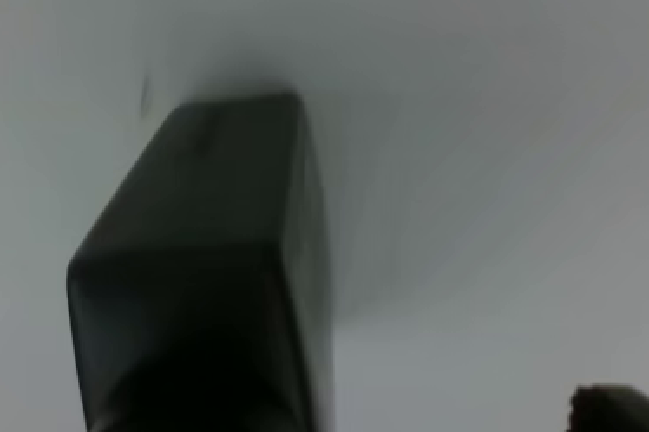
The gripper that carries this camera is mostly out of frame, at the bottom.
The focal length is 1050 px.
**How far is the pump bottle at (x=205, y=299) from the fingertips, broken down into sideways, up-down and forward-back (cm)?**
left: 0.4 cm, up: 0.2 cm, forward: 2.5 cm

